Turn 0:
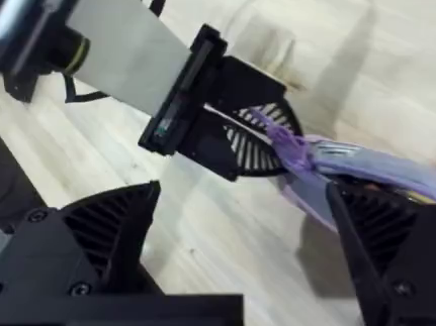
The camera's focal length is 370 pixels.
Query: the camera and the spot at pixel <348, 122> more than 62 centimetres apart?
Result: No.
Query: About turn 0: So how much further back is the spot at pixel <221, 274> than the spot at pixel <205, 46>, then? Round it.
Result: About 15 centimetres.
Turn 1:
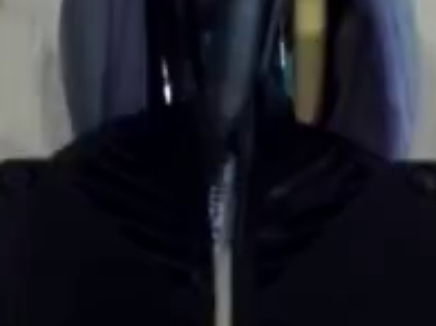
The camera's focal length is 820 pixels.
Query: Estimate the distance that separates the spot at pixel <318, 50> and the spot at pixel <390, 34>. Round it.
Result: About 2 centimetres.
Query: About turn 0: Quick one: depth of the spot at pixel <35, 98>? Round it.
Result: About 69 centimetres.
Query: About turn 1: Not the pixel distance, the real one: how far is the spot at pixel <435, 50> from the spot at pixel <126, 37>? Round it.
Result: About 15 centimetres.
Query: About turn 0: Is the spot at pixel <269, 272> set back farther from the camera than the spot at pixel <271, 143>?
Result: Yes.
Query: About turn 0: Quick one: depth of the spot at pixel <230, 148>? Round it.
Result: About 29 centimetres.
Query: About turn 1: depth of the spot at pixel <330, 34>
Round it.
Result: About 20 centimetres.
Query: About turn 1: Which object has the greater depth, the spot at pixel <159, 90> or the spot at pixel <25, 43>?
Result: The spot at pixel <25, 43>.
